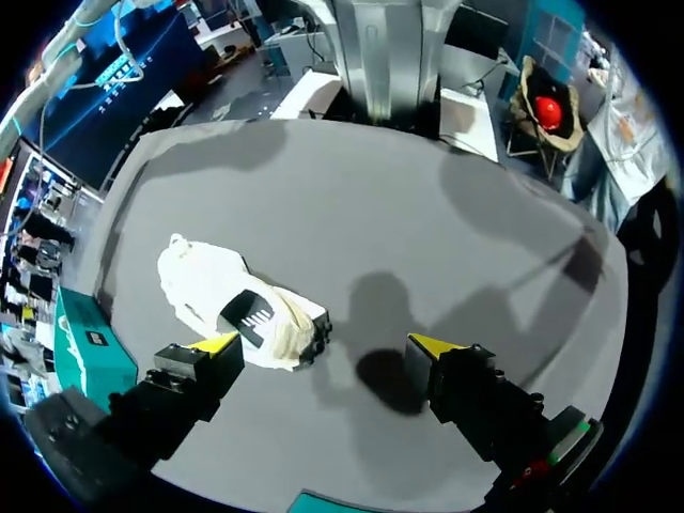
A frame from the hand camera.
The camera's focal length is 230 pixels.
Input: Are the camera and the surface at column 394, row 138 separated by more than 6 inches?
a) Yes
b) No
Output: a
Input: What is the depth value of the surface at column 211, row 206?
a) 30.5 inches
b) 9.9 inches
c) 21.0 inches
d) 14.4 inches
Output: d
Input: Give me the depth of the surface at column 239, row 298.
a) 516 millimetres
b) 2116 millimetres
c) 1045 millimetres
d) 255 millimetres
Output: d
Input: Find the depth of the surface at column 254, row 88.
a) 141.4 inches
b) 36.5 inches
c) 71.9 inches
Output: c
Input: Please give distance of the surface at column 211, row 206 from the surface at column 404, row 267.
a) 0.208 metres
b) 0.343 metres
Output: b
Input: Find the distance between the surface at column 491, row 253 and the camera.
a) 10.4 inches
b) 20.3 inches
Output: a
